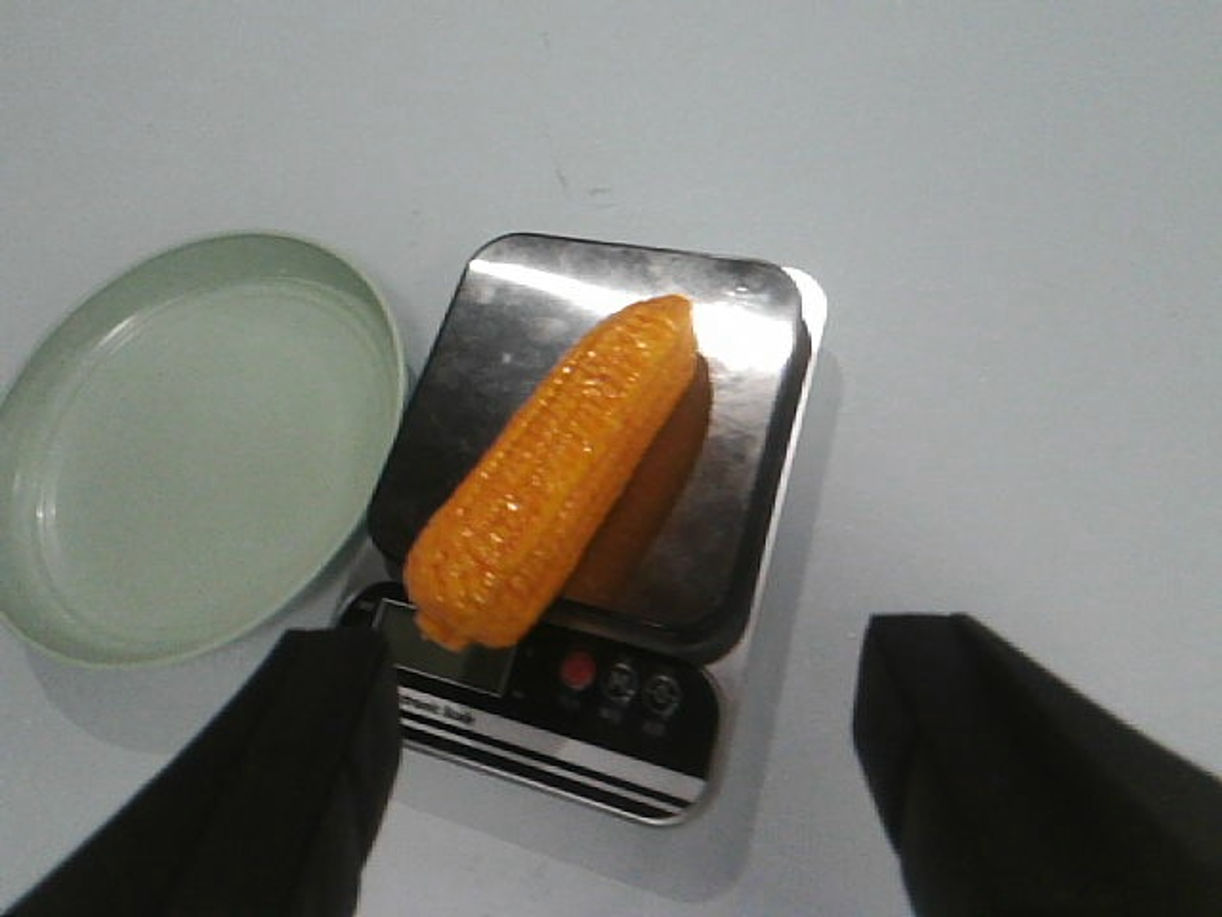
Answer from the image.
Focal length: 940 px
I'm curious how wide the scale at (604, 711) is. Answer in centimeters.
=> 14.0 cm.
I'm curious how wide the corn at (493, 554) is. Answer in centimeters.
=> 4.2 cm.
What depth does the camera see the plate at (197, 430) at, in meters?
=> 0.409 m.
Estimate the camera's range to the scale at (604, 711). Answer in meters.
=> 0.300 m.
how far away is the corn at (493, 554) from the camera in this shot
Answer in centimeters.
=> 27.5 cm.
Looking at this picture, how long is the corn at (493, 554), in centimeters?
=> 13.4 cm.
